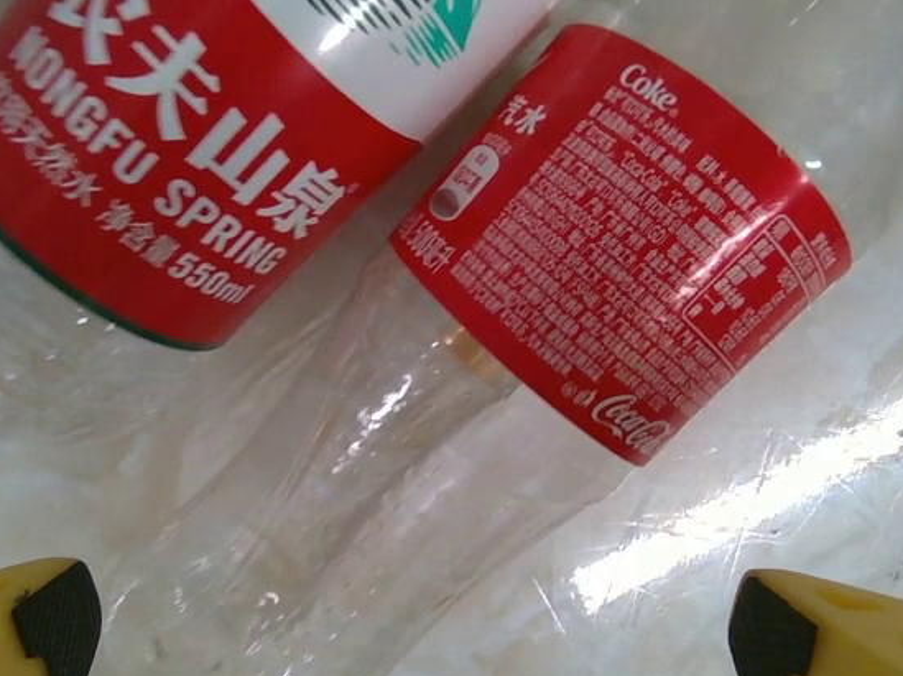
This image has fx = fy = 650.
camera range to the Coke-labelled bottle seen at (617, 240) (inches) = 3
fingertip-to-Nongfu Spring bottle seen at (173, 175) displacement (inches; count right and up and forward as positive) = -1, 2, 1
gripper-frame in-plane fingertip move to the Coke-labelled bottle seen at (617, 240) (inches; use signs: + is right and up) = 1, 2
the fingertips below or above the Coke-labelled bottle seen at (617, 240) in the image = below
